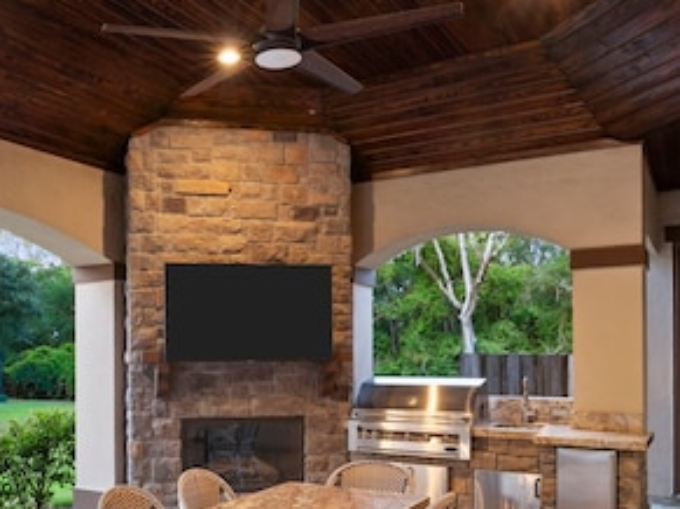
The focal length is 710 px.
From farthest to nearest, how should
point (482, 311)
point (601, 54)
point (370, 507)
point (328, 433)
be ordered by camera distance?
point (482, 311), point (328, 433), point (601, 54), point (370, 507)

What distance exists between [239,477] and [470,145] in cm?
331

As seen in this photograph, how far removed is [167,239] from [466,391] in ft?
8.80

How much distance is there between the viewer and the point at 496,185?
614cm

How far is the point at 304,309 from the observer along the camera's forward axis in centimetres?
573

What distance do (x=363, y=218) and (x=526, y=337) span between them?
743 cm

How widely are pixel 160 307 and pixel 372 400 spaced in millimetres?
1960

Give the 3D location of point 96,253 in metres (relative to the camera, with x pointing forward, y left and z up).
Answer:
(5.81, 2.07, 0.01)

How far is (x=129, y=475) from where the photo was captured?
17.9 feet

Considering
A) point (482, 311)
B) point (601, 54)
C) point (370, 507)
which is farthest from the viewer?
point (482, 311)

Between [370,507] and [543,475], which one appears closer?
[370,507]

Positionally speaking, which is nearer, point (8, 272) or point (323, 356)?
point (323, 356)

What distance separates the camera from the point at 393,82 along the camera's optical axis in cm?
556

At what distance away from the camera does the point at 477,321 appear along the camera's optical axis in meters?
13.1

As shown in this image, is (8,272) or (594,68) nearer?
(594,68)

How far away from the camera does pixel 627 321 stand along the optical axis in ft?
18.3

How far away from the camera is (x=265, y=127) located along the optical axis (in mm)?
5913

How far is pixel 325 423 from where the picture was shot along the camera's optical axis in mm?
5839

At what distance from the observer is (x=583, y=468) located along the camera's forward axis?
17.0 feet

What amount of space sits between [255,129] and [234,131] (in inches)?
7.0

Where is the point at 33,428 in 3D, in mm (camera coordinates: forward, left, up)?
(6039, 2816, -1597)

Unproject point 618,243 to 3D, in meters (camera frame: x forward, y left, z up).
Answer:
(5.70, -2.00, 0.04)

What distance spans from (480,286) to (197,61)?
328 inches
